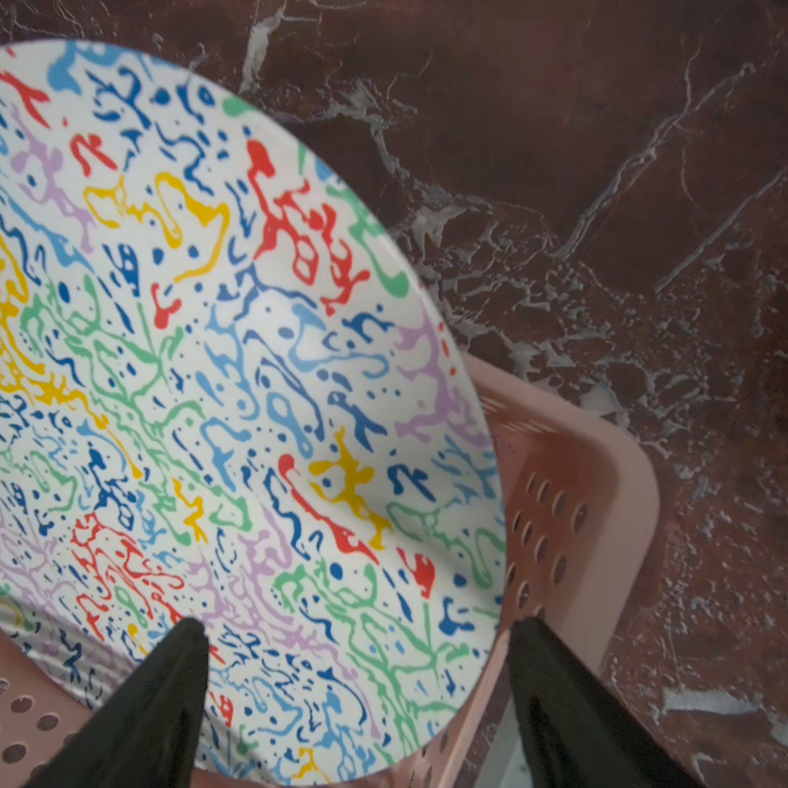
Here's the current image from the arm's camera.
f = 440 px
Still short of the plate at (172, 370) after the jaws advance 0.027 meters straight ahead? Yes.
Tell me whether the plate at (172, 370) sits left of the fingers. Yes.
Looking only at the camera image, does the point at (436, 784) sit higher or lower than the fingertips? Lower.
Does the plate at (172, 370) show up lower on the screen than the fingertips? No.
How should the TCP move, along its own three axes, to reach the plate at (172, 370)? Left 0.057 meters, up 0.032 meters, forward 0.060 meters.
